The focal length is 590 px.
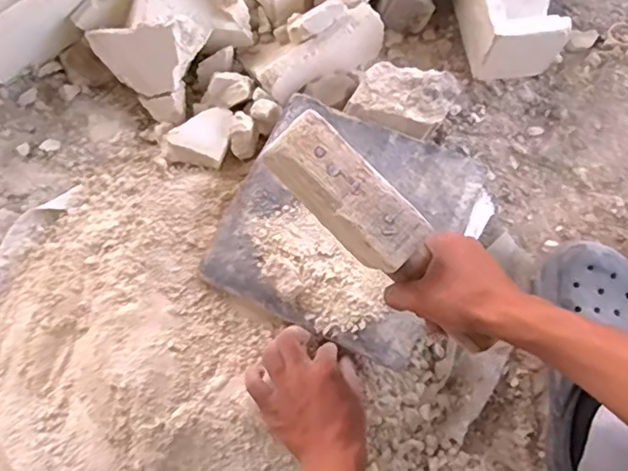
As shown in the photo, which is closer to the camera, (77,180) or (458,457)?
(458,457)

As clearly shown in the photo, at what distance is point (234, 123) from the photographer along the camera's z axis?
2.303 ft

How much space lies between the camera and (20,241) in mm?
690

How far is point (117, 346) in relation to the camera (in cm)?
60.1

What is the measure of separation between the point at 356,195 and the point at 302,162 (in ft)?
0.160

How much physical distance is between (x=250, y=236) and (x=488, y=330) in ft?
0.948

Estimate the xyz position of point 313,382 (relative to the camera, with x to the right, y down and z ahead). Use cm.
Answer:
(0.0, 13.2, 53.9)

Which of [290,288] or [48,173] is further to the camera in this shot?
[48,173]

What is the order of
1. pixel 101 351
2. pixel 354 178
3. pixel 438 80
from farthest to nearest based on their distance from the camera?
pixel 438 80
pixel 101 351
pixel 354 178

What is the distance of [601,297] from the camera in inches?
24.03

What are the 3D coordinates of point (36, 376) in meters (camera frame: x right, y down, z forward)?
(-0.281, 0.142, 0.609)

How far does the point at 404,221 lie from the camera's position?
1.506ft

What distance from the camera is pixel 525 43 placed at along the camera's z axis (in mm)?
700

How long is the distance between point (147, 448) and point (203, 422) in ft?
0.185

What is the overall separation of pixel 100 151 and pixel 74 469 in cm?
37.2

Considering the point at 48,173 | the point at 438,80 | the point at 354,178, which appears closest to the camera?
the point at 354,178

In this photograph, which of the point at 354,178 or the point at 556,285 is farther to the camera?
the point at 556,285

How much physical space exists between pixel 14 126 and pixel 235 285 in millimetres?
390

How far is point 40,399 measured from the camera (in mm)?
598

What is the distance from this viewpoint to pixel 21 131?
2.501 feet

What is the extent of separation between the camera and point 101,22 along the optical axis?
740 mm

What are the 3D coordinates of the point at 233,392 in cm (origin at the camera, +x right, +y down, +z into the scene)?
(-8.1, 15.7, 60.4)

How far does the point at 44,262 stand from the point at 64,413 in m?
0.172
